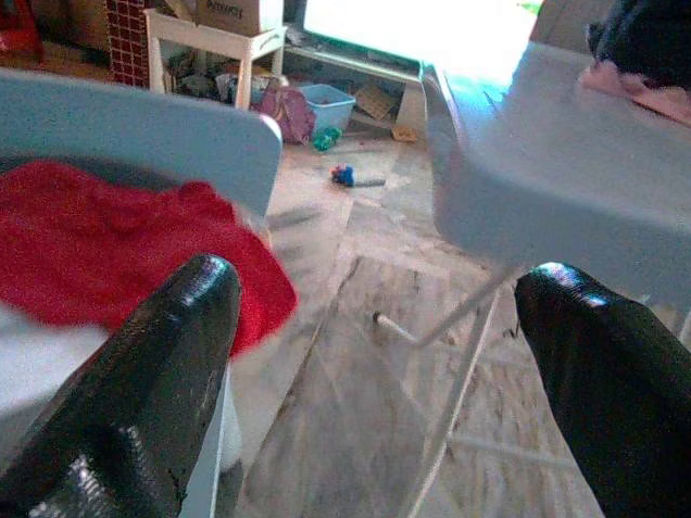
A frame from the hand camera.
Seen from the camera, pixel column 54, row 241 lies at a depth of 29 cm.
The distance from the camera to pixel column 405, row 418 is 92 cm.
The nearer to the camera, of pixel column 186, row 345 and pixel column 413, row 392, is pixel column 186, row 345.
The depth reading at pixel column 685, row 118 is 40 cm.
